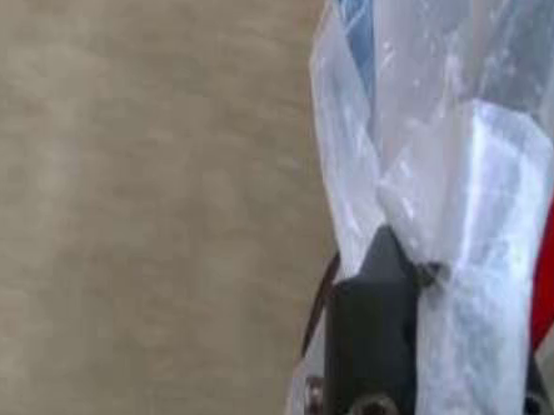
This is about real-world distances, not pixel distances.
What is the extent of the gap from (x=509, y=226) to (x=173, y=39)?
306 millimetres

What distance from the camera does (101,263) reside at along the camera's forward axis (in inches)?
13.83

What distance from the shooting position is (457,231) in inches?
4.29

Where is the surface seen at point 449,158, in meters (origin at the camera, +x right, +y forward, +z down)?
(0.034, 0.117, -0.007)

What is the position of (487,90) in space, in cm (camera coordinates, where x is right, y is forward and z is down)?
(4.1, 11.5, -1.7)

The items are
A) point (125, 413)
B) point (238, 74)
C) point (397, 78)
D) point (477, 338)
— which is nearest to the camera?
point (477, 338)

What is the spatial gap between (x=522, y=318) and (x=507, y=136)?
0.085 ft

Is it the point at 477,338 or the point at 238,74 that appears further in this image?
the point at 238,74

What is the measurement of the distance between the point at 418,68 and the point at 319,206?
225mm

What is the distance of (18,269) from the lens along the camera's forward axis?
350 millimetres

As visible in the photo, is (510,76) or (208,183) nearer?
(510,76)

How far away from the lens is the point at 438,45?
133mm

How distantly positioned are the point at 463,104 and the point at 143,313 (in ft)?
0.848

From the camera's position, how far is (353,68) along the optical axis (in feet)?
0.572

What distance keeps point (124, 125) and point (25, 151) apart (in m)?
0.055

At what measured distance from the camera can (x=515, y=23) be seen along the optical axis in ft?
0.373

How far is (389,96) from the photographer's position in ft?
0.475

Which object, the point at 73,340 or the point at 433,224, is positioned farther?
the point at 73,340

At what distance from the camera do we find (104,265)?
1.151ft

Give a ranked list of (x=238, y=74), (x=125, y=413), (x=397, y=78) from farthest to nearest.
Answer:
(x=238, y=74) → (x=125, y=413) → (x=397, y=78)

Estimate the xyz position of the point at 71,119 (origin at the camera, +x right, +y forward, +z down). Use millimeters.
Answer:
(-117, 372, -37)

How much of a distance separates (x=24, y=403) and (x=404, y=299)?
0.276 metres

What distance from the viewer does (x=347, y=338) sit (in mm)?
114
